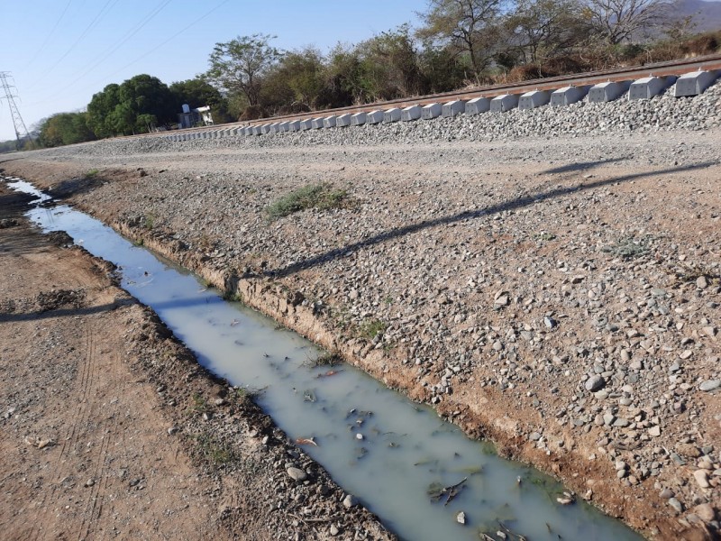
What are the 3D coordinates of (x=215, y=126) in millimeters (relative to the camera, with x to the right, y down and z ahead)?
(-9200, -9143, 33438)

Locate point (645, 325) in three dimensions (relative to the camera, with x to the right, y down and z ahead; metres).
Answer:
(2.87, 0.55, 5.30)

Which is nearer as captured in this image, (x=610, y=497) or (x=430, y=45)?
(x=610, y=497)

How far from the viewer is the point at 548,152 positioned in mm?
10812

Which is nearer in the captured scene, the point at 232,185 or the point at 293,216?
the point at 293,216

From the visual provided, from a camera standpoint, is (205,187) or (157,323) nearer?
(157,323)

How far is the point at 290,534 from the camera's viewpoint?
4184mm

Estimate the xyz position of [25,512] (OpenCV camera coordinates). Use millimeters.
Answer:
(-2911, 2104, 4570)

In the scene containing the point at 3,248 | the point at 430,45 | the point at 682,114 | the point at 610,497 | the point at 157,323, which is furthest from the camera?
the point at 430,45

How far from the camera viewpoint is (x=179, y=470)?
193 inches

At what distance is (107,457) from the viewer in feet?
16.9

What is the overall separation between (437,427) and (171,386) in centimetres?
326

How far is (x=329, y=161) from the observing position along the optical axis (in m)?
15.5

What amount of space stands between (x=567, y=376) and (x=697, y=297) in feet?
5.27

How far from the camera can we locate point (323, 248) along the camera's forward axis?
9281 millimetres

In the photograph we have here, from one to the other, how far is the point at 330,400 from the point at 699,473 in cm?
364

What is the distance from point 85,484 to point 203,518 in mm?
1309

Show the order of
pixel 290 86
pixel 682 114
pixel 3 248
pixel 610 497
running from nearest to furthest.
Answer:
pixel 610 497
pixel 682 114
pixel 3 248
pixel 290 86

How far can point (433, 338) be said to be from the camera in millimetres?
6277

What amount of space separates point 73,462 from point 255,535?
86.6 inches

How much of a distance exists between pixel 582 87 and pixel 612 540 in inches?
441

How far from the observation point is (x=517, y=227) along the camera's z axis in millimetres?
7816

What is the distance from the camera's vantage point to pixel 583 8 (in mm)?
21656
